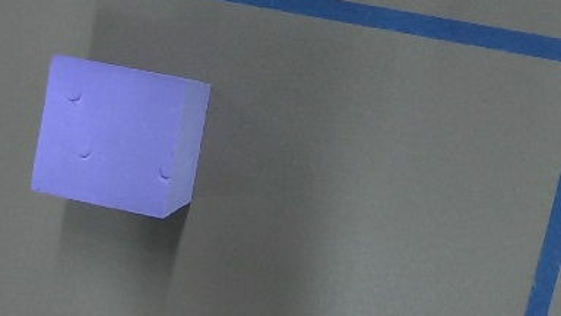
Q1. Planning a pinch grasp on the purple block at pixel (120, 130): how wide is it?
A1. 7.3 cm, roughly.

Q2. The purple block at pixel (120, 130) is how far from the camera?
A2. The purple block at pixel (120, 130) sits about 28.5 cm away.

